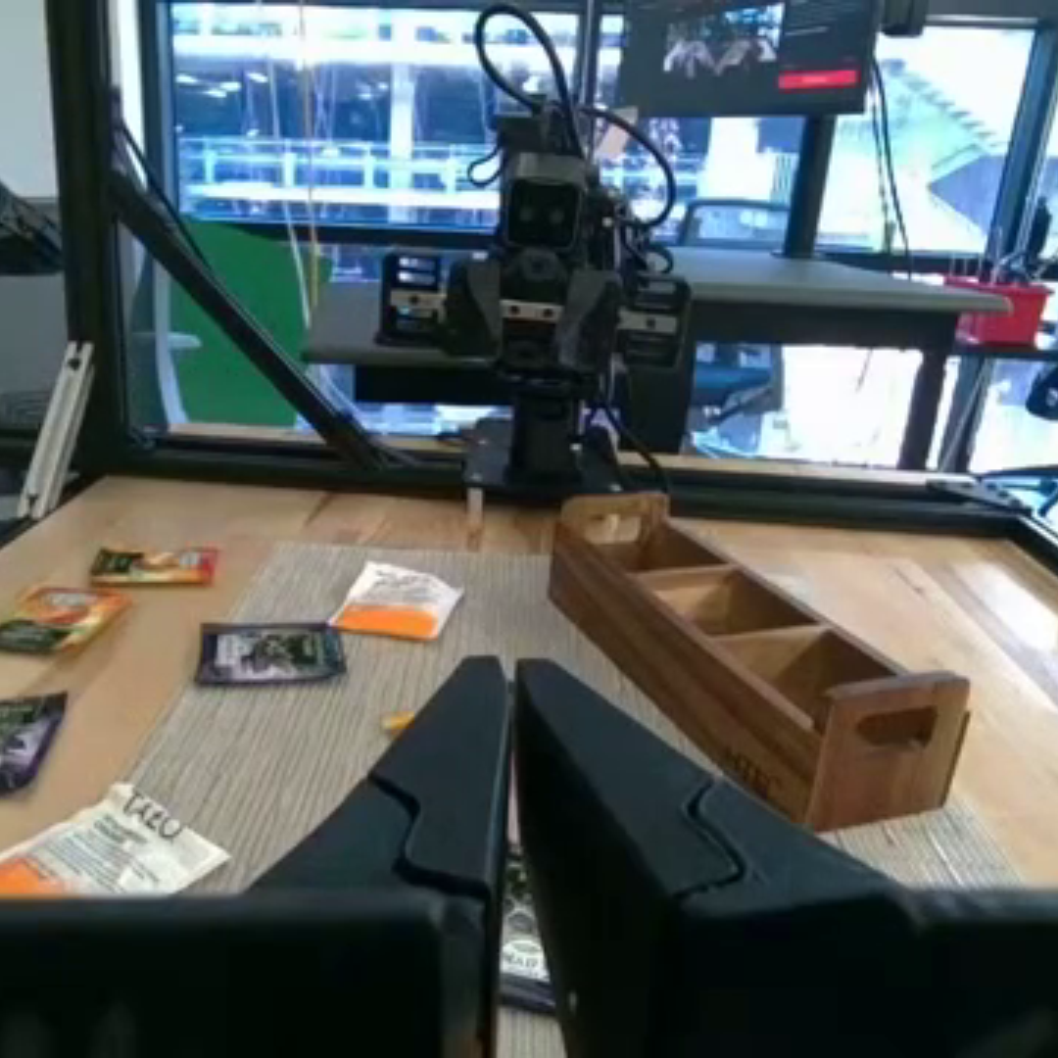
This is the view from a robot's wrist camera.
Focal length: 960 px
> From where this photo was taken, how far away is the brown wooden tray at column 830, row 724?
The estimated depth of the brown wooden tray at column 830, row 724 from the camera is 14.3 in.
> Need the brown wooden tray at column 830, row 724's length.
The longest visible dimension of the brown wooden tray at column 830, row 724 is 9.5 in.
